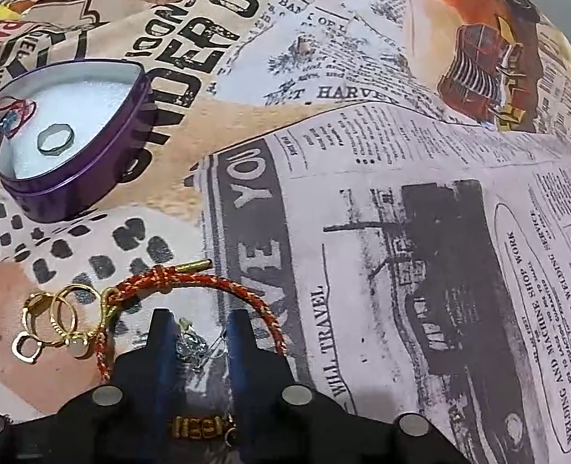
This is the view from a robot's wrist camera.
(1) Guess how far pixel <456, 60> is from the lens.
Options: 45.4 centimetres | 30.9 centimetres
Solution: 30.9 centimetres
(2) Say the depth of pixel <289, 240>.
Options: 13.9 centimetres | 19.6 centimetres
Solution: 13.9 centimetres
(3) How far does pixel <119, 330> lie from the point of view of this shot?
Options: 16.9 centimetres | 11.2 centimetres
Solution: 11.2 centimetres
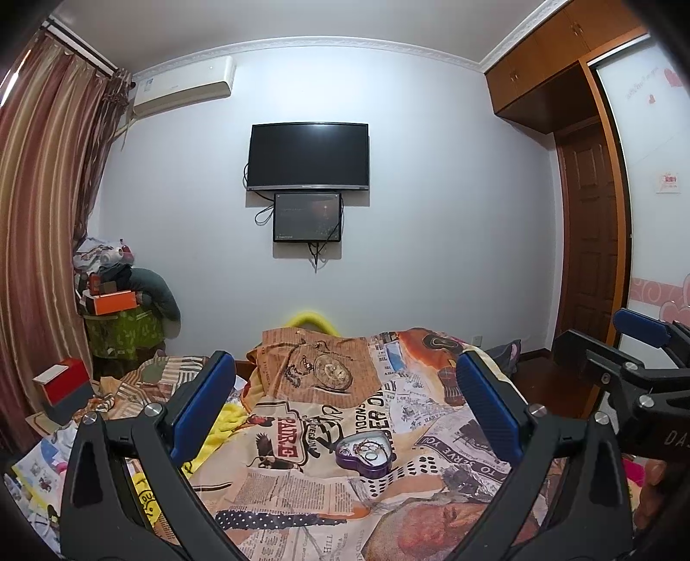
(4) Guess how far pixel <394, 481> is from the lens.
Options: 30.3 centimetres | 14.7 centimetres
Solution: 30.3 centimetres
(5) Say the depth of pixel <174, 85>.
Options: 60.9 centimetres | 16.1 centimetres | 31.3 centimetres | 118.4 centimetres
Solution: 118.4 centimetres
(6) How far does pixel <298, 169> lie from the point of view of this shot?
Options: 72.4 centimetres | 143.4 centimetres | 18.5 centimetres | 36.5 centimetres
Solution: 143.4 centimetres
